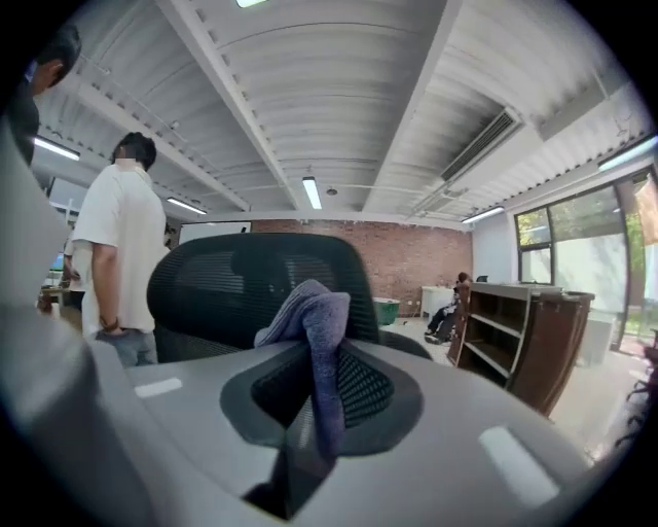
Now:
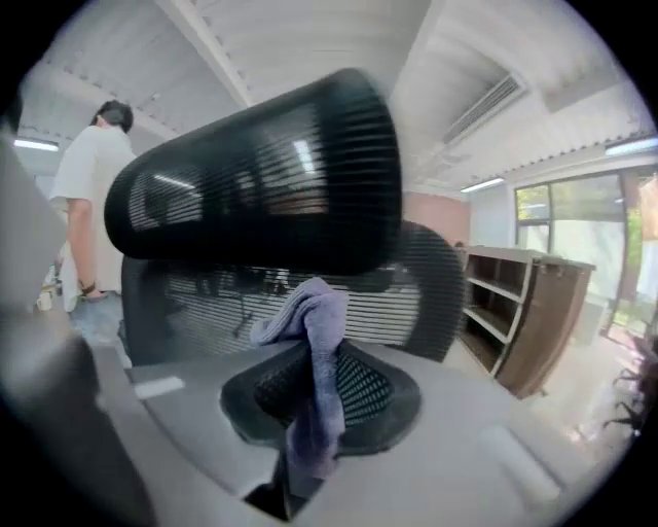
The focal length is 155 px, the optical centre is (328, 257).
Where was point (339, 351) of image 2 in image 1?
on the gripper
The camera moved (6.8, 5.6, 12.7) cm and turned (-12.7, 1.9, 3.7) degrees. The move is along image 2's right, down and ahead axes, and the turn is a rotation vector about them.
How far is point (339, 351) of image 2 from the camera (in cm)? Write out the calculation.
Match in image 1: it moves with the camera, so can't triangulate
Estimated depth ~ 9.1 cm
